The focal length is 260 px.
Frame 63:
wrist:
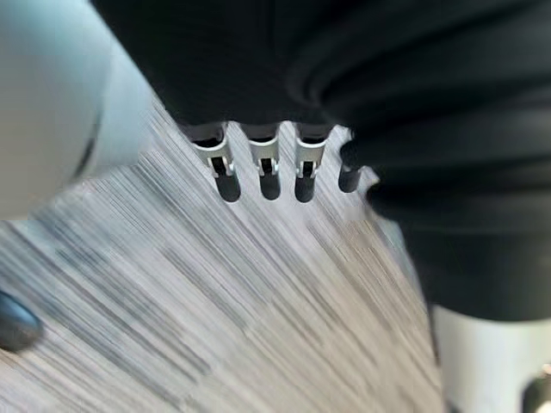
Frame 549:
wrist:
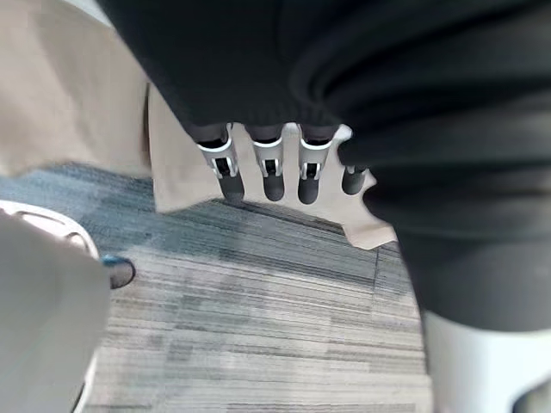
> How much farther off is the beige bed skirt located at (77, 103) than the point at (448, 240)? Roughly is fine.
5 in
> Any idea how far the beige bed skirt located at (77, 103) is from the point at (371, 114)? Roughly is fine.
9 in
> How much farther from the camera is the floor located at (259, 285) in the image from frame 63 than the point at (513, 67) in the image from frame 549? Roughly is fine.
25 in
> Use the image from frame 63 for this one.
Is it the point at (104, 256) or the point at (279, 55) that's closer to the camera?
the point at (279, 55)
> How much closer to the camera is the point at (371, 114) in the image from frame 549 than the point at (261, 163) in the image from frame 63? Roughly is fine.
4 in
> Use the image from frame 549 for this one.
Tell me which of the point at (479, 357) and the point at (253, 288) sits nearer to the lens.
the point at (479, 357)
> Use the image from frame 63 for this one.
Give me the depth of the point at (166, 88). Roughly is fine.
3 in
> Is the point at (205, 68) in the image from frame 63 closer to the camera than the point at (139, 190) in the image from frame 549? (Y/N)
Y
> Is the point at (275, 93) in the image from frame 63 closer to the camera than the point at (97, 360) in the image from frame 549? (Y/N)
Y
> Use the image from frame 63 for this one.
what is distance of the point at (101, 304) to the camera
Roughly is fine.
20 in
